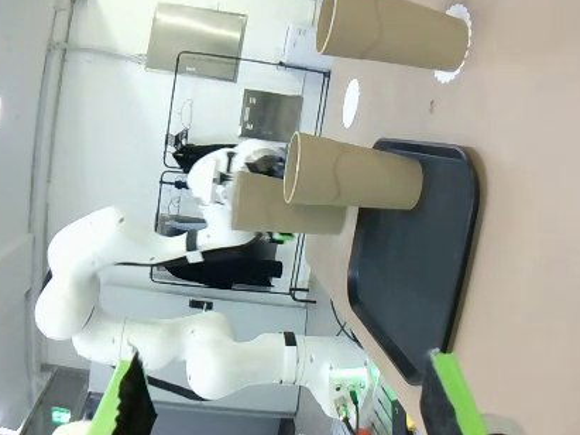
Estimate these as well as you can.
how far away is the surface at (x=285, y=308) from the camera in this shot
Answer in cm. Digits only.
451.7
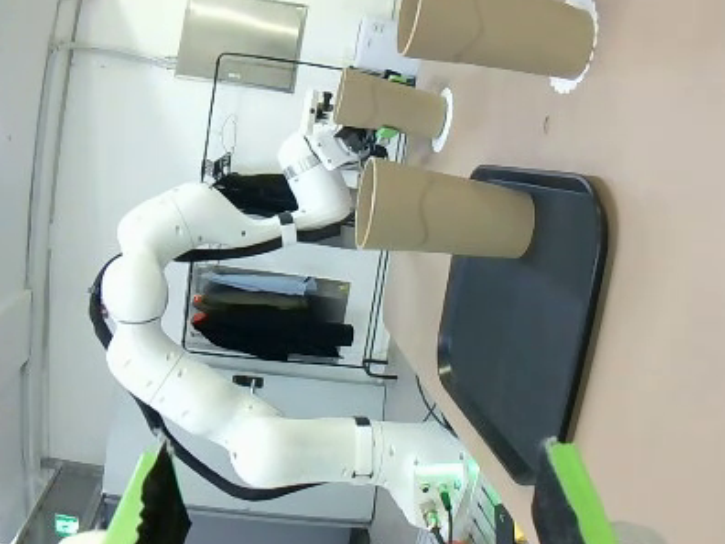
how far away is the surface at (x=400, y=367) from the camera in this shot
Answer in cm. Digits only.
440.3
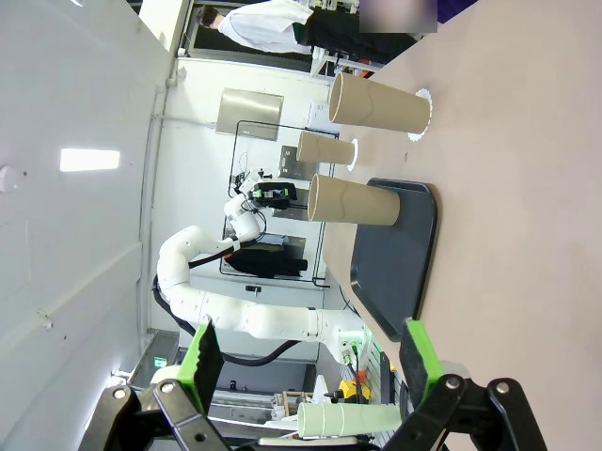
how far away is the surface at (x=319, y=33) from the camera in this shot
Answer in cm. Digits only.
206.1
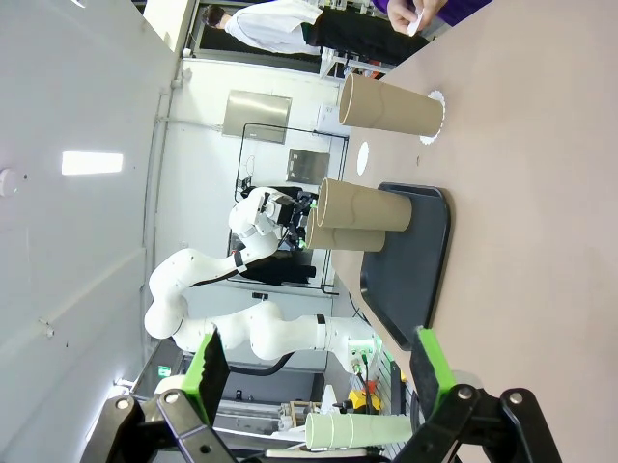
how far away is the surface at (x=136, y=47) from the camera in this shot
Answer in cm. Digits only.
277.7
